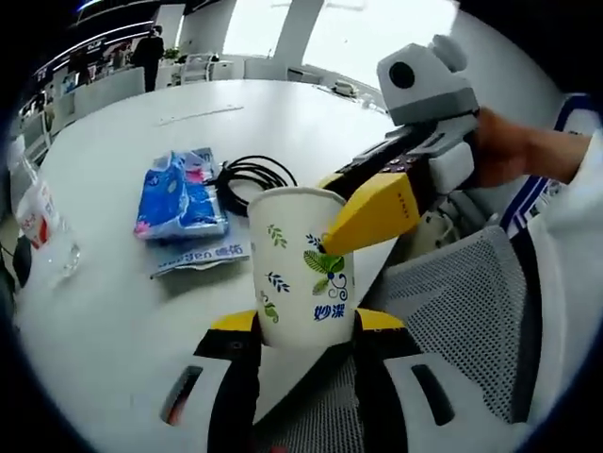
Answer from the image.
the surface at column 440, row 226 camera range: 201.4 cm.
depth to the surface at column 284, row 176: 32.0 cm.
the surface at column 171, row 353 camera distance: 11.3 cm.
